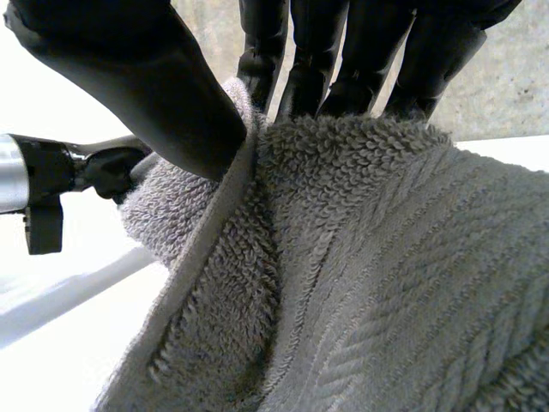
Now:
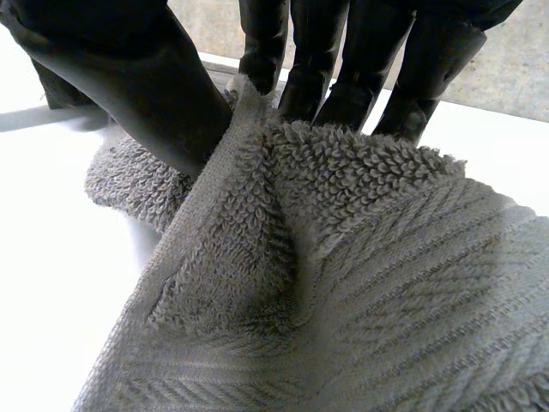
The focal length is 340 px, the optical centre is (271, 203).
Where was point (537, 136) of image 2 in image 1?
out of view
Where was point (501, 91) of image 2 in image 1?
out of view
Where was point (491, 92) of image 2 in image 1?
out of view
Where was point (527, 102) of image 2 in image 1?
out of view
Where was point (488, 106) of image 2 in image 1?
out of view
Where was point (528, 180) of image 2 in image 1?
out of view
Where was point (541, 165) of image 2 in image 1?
out of view
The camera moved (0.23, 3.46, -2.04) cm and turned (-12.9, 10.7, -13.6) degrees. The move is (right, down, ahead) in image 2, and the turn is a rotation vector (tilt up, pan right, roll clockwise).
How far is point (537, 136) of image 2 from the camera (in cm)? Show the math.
In image 1: out of view, so can't triangulate
Estimated depth ≈ 52.3 cm
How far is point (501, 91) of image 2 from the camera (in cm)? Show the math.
In image 1: out of view, so can't triangulate
Estimated depth ≈ 61.0 cm
